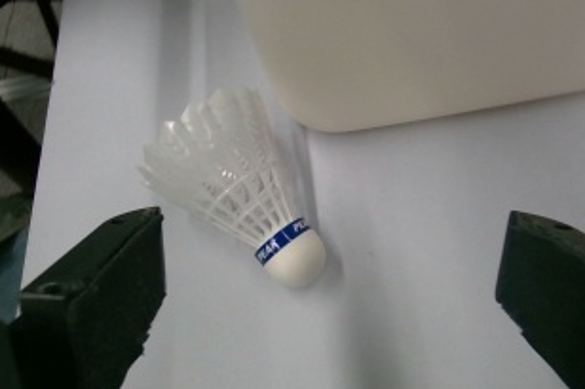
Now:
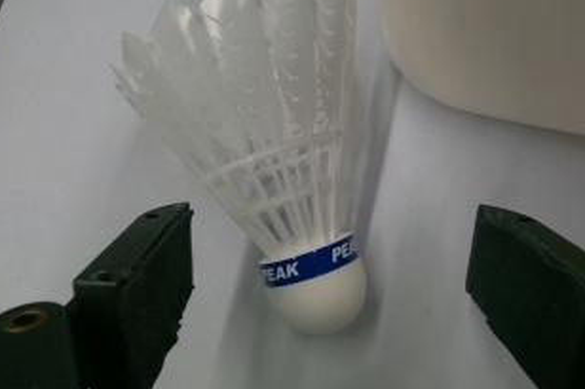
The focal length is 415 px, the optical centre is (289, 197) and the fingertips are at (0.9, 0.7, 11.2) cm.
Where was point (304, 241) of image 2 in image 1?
[276, 227]
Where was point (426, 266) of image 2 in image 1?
[360, 226]
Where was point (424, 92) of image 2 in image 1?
[323, 130]
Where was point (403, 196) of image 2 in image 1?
[331, 192]
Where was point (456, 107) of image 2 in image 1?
[348, 130]
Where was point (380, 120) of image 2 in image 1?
[302, 157]
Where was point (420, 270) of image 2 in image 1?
[357, 229]
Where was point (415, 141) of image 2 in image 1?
[326, 160]
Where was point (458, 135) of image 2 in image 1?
[352, 147]
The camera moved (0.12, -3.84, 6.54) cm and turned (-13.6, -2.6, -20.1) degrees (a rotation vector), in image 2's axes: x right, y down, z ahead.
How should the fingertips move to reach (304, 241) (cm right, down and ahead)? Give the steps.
In image 1: (276, 227)
Lens distortion: small
With the camera's turn undone = (276, 227) rotated by (13.6, 2.6, 20.1) degrees = (302, 127)
Shift in y = 127 - 241 = -114 px
Pixels from centre = 127 - 197 = -70 px
Depth = (focal length · move down - pixels from centre · move ahead) / shift = (415 · (-3.84) - (-70) · 6.54) / (-114) = (-1593.6 - (-457.8)) / (-114) = -1135.8 / (-114) = 10.0 cm
Right of the camera = (x - centre x) · depth / focal length = (304 - 289) · 10.0 / 415 = 0.4 cm
Down from the camera = (y - centre y) · depth / focal length = (241 - 197) · 10.0 / 415 = 1.1 cm
From the fingertips = (right, down, depth) - fingertips = (0.4, 1.1, 10.0) - (0.9, 0.7, 11.2) = (-0.5, 0.4, -1.2) cm
Between the fingers? yes
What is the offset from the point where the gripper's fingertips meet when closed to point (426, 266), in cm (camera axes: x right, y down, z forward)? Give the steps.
In image 1: (360, 226)
Lens distortion: small
With the camera's turn undone = (360, 226) rotated by (13.6, 2.6, 20.1) degrees = (382, 155)
Shift in y = 155 - 266 = -111 px
Pixels from centre = 155 - 197 = -42 px
Depth = (focal length · move down - pixels from centre · move ahead) / shift = (415 · (-3.84) - (-42) · 6.54) / (-111) = (-1593.6 - (-274.68)) / (-111) = -1318.92 / (-111) = 11.9 cm
Right of the camera = (x - centre x) · depth / focal length = (426 - 289) · 11.9 / 415 = 3.9 cm
Down from the camera = (y - centre y) · depth / focal length = (266 - 197) · 11.9 / 415 = 2.0 cm
From the fingertips = (right, down, depth) - fingertips = (3.9, 2.0, 11.9) - (0.9, 0.7, 11.2) = (3.0, 1.3, 0.7) cm
Between the fingers? maybe
